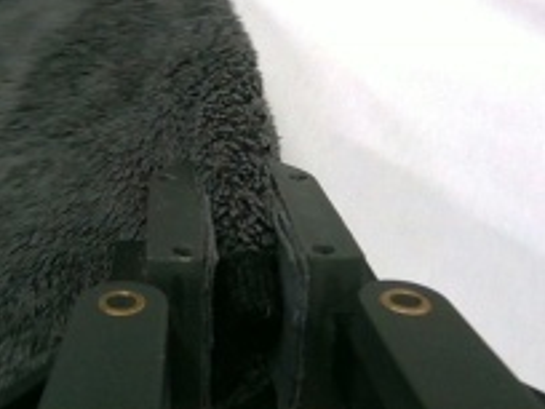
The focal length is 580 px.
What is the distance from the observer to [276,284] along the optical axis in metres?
0.089

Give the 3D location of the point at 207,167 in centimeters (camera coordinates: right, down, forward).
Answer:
(-1.2, -0.7, 10.3)

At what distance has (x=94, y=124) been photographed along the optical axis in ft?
0.433

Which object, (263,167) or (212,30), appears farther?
(212,30)

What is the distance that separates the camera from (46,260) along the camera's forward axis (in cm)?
11.4

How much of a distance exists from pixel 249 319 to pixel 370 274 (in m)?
0.019

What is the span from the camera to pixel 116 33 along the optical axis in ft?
0.493

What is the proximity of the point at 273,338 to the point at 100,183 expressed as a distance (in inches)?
2.09

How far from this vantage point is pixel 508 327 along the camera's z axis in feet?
0.445

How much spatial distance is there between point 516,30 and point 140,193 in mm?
112

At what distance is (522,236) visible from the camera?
0.469 ft

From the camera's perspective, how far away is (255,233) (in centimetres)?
9.2

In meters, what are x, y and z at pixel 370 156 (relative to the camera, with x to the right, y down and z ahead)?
(0.024, -0.012, 0.151)

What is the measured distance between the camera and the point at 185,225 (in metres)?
0.083

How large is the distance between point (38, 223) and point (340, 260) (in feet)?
0.238

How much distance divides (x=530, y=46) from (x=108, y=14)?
11.2 cm

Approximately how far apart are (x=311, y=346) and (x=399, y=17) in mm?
115

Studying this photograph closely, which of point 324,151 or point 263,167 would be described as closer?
point 263,167

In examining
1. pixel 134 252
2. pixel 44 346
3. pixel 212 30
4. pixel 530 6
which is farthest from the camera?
pixel 530 6

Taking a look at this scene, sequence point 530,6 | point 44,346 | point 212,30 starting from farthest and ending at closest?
point 530,6 → point 212,30 → point 44,346

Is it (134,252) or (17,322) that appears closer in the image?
(134,252)

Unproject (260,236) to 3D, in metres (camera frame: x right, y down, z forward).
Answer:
(-0.002, 0.005, 0.091)

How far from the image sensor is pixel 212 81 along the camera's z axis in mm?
123
